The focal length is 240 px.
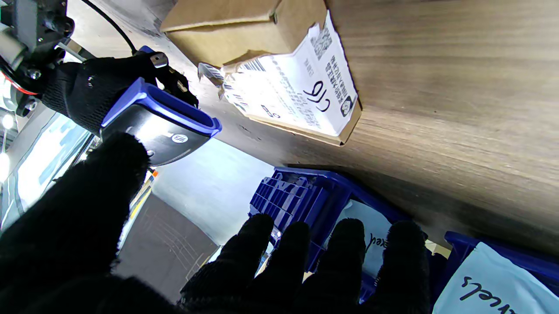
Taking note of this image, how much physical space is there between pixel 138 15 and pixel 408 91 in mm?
267

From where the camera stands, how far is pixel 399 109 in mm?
151

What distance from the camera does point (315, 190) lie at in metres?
0.335

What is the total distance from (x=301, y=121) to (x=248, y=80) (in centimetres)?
4.7

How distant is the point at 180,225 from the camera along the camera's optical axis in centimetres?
91.7

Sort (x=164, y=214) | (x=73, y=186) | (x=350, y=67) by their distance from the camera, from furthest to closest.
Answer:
(x=164, y=214) > (x=350, y=67) > (x=73, y=186)

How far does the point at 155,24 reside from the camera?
0.244m

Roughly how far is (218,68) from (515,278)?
32.2 cm

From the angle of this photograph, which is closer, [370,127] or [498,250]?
[370,127]

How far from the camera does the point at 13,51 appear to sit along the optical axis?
19.6 cm

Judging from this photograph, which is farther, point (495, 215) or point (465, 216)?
point (465, 216)

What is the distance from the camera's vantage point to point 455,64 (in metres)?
0.102

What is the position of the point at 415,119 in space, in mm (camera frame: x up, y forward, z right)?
(26, 150, 93)

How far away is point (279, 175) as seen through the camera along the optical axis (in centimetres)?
52.3

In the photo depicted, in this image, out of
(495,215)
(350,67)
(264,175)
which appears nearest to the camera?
(350,67)

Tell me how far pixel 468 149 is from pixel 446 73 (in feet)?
0.219

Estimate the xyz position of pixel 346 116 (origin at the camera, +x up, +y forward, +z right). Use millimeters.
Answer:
(30, 159, 52)

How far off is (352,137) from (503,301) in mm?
209

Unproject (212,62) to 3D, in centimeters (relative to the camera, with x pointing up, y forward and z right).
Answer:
(6.6, 16.1, -3.7)

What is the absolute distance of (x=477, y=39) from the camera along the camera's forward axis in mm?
88

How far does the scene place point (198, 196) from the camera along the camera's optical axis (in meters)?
0.928

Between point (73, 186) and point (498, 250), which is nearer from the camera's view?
point (73, 186)

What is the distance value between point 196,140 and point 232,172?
0.705 meters
